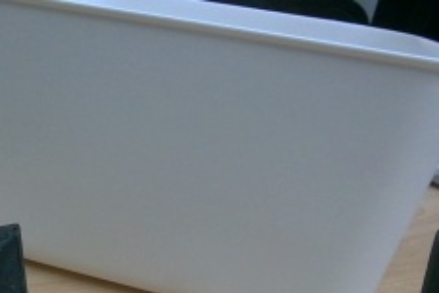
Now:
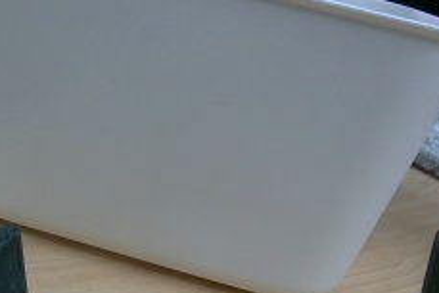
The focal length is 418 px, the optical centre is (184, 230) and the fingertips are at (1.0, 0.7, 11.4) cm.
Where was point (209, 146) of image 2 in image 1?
[222, 181]
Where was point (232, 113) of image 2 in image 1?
[242, 149]
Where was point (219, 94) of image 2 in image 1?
[228, 132]
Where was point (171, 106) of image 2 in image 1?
[183, 144]
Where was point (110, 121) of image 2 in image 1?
[126, 161]
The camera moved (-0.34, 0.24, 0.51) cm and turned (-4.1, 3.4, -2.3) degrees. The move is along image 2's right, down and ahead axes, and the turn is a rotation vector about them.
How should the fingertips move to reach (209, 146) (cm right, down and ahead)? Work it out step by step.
Same point in image 1: (222, 181)
Lens distortion: small
Without the rotation = (222, 181) rotated by (4.1, -3.4, 2.3) degrees = (200, 152)
Disparity in x = 200 - 209 = -9 px, too small to triangulate
Estimated depth: about 18.8 cm
Right of the camera = (x - centre x) * depth / focal length = (209 - 184) * 18.8 / 418 = 1.1 cm
Down from the camera = (y - centre y) * depth / focal length = (146 - 230) * 18.8 / 418 = -3.8 cm
Offset = (right, down, depth) - fingertips = (1.1, -3.8, 18.8) - (1.0, 0.7, 11.4) = (0.1, -4.5, 7.4) cm
Would closing now pinch that exact spot? no
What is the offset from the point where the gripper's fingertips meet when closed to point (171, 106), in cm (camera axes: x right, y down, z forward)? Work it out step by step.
Same point in image 1: (183, 144)
Lens distortion: small
Without the rotation = (183, 144) rotated by (4.1, -3.4, 2.3) degrees = (162, 112)
Disparity in x = 162 - 171 = -9 px, too small to triangulate
Estimated depth: about 18.1 cm
Right of the camera = (x - centre x) * depth / focal length = (171 - 184) * 18.1 / 418 = -0.6 cm
Down from the camera = (y - centre y) * depth / focal length = (106 - 230) * 18.1 / 418 = -5.4 cm
Offset = (right, down, depth) - fingertips = (-0.6, -5.4, 18.1) - (1.0, 0.7, 11.4) = (-1.6, -6.1, 6.7) cm
Would closing now pinch that exact spot? no
